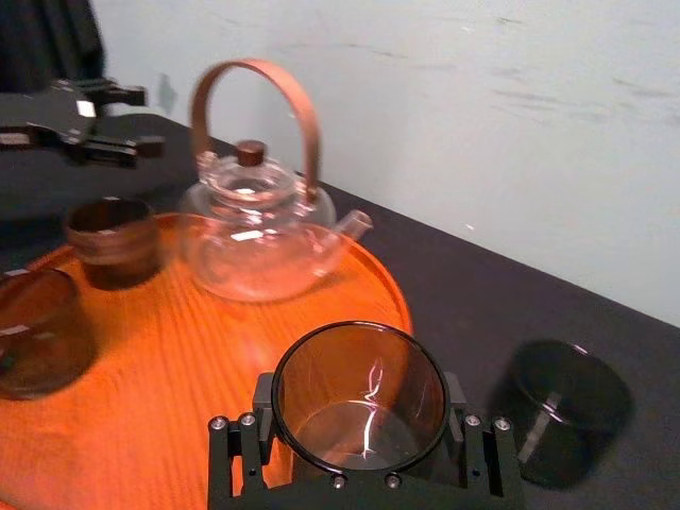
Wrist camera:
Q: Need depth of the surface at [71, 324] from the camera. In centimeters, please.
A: approximately 27.2 cm
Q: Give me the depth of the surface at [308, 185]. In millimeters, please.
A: approximately 325 mm
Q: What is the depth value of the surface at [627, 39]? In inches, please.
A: approximately 13.0 in
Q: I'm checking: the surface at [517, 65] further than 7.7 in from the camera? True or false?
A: true
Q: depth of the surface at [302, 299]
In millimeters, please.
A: approximately 371 mm
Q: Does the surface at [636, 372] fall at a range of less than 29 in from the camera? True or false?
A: true
